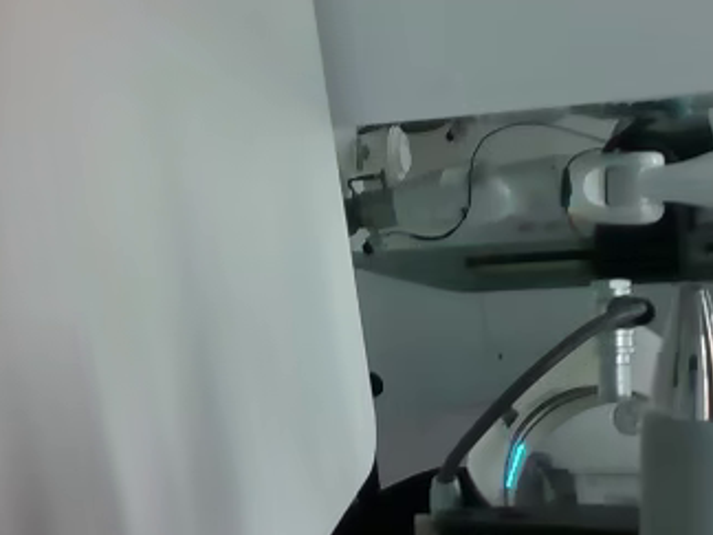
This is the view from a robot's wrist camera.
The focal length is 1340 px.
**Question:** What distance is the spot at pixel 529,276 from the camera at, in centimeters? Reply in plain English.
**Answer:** The spot at pixel 529,276 is at a depth of 206.1 cm.

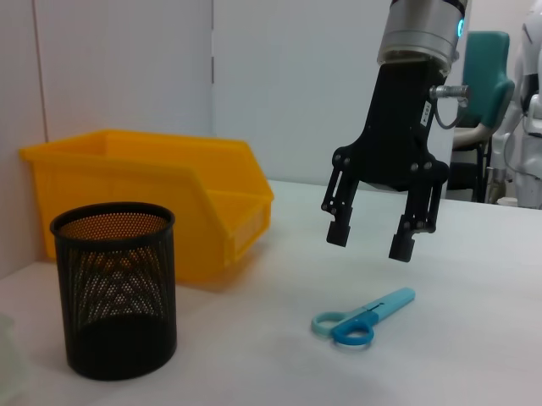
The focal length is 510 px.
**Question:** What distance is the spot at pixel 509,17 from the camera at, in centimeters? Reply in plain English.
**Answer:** The spot at pixel 509,17 is at a depth of 224.4 cm.

